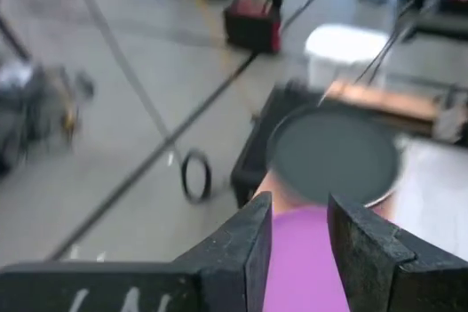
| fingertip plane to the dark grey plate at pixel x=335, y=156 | 319 millimeters. |
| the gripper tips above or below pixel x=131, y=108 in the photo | Below. |
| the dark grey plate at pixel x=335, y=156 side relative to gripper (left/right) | Right. |
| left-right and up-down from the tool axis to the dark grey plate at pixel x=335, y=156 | Right by 78 millimeters, then down by 92 millimeters. |
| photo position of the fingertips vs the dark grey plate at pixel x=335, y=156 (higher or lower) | Lower. |
